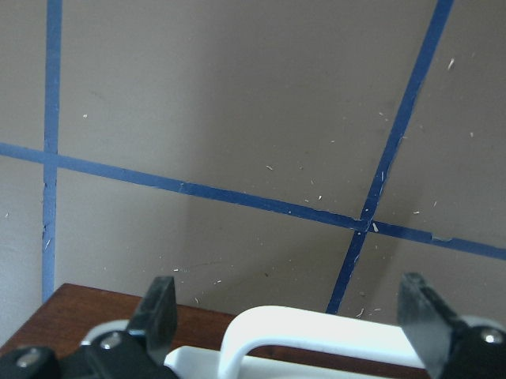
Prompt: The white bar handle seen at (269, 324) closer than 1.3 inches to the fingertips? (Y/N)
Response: Y.

